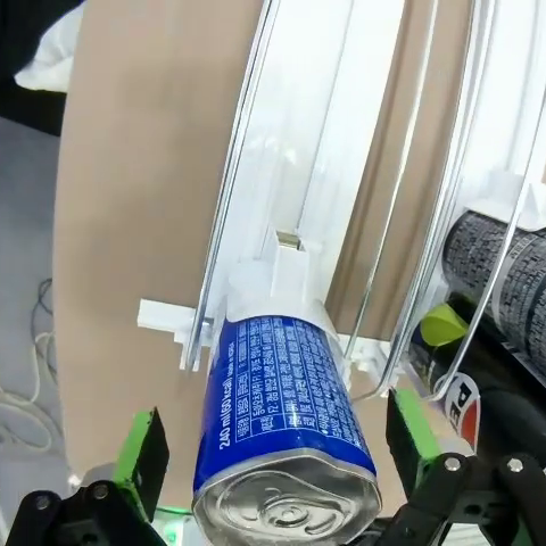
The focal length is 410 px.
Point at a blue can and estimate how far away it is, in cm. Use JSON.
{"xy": [284, 422], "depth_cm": 10.4}
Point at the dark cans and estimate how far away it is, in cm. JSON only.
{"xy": [529, 299], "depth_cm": 13.9}
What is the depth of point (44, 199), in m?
1.07
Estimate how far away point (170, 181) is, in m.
0.20
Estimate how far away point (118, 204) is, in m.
0.21
